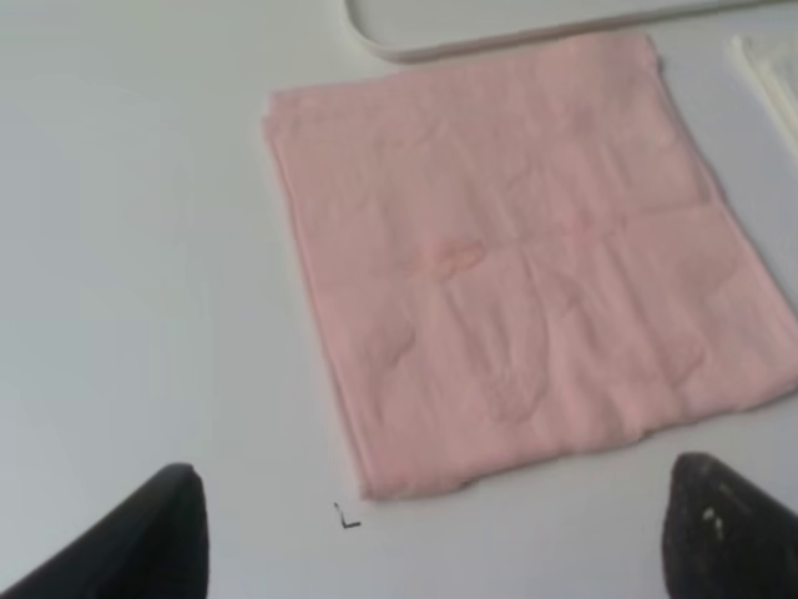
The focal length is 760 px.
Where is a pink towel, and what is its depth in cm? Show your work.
Position in the image: (539, 286)
Edge pixels: (313, 305), (721, 196)
Apparent span = sqrt((721 - 313)^2 + (305 - 196)^2) = 422 px
True span ≈ 24.0 cm
Depth = focal length * true span / apparent span = 760 * 24.0 / 422 = 43.2 cm
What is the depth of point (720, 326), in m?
0.398
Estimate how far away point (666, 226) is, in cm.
42.5
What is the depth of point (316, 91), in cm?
45.8
